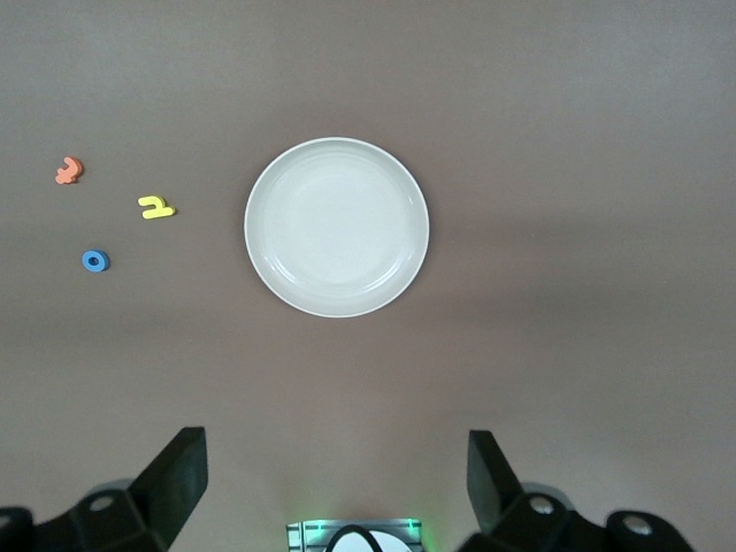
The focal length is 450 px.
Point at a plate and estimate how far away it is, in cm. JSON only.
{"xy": [338, 219], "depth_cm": 49.5}
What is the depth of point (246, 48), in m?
0.44
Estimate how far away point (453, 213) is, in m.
0.50
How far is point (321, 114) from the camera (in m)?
0.46
